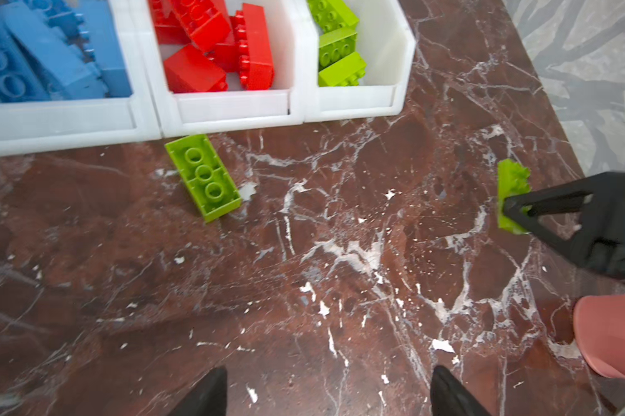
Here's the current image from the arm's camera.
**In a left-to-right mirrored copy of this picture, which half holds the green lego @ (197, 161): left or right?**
Right

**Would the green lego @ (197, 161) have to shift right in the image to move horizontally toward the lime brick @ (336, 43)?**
Yes

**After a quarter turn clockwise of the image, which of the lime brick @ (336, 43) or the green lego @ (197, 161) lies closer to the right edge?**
The lime brick

